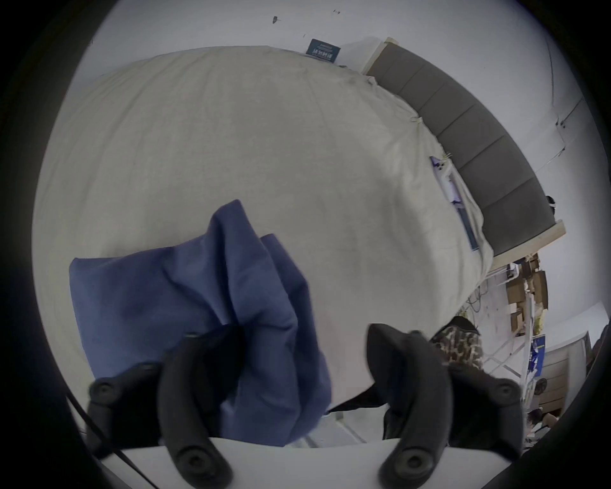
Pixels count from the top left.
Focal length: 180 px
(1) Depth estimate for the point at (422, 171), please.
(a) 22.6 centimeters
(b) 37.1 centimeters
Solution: b
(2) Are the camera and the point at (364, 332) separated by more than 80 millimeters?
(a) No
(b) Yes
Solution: b
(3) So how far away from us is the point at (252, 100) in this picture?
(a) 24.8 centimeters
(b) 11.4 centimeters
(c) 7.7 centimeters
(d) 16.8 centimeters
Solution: a
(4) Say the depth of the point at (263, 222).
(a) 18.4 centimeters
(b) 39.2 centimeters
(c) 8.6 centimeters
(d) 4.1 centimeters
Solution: a
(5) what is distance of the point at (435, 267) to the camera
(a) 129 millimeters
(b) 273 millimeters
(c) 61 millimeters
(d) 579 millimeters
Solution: b
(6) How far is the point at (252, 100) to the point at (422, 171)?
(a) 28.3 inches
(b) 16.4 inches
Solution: b
